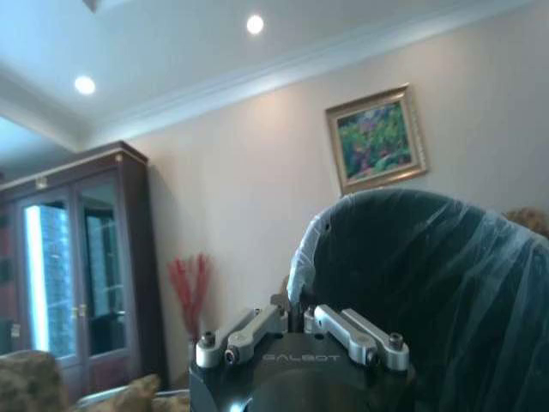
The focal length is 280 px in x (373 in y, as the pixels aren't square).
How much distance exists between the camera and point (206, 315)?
8.437 feet

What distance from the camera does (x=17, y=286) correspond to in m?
2.361

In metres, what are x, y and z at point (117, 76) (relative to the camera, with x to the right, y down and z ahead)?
(-1.427, -0.875, 2.460)

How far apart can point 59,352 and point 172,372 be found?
0.897 m

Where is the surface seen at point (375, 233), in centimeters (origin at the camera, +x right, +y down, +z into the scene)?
(10.5, 2.1, 30.2)

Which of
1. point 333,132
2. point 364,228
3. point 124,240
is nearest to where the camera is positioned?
point 364,228

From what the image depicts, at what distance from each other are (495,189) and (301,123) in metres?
1.762

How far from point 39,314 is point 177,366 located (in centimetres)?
118.1

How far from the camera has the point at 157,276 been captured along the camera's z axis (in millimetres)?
2637

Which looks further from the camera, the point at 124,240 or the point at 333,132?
the point at 333,132

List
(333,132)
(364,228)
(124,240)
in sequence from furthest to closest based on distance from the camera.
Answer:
(333,132), (124,240), (364,228)

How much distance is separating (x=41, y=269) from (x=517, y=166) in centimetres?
417.4

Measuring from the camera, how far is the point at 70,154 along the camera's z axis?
283.7cm

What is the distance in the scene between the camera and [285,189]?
2.637m

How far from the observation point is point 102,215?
7.765ft

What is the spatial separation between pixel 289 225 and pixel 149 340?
4.644 ft

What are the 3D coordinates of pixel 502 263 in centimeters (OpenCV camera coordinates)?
(21.0, 3.9, 26.1)

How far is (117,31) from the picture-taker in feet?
6.837

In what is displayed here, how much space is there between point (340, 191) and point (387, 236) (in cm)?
221.7

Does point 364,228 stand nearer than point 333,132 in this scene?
Yes

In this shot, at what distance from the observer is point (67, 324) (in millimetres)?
2284

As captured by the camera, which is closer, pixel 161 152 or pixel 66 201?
pixel 66 201

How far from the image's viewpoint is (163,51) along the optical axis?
2349mm
